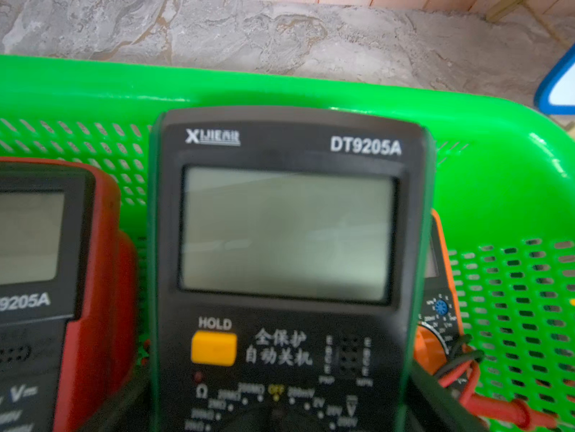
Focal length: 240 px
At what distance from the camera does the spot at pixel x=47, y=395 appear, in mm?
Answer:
71 millimeters
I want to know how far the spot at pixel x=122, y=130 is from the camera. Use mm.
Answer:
103 millimeters
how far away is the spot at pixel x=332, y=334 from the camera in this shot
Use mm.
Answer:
62 millimeters
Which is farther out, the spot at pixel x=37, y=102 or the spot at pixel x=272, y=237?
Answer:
the spot at pixel x=37, y=102
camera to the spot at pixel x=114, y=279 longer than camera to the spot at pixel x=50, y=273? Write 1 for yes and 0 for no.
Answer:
1
